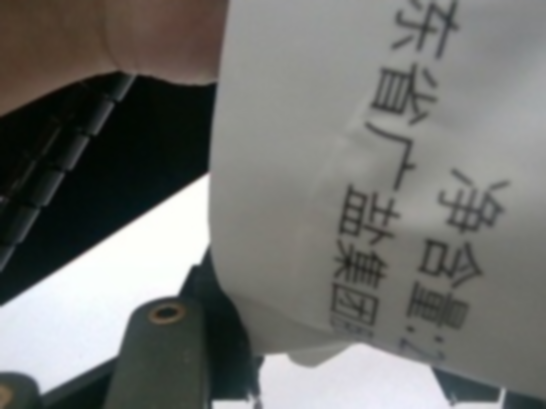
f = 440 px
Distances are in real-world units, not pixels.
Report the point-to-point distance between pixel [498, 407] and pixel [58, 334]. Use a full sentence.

Measured in 3D, the distance from pixel [498, 407] to pixel [58, 334] is 30.0 cm.

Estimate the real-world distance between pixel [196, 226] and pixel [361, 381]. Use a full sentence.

The real-world distance between pixel [196, 226] and pixel [361, 381] is approximately 25.7 cm.

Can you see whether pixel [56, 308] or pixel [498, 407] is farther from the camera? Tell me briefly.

For pixel [56, 308] versus pixel [498, 407], the deeper object is pixel [56, 308].

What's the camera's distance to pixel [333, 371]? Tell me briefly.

In camera coordinates, pixel [333, 371] has a depth of 25.0 cm.

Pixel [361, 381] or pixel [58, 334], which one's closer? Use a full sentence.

Measured from the camera, the closer of pixel [58, 334] and pixel [361, 381] is pixel [361, 381].

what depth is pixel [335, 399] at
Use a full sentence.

In this image, the depth of pixel [335, 399] is roughly 23.3 cm.

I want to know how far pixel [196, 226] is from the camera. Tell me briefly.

Pixel [196, 226] is at a depth of 45.2 cm.

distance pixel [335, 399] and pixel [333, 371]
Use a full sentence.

A string stretched from pixel [335, 399] to pixel [333, 371] would measure 1.9 cm.

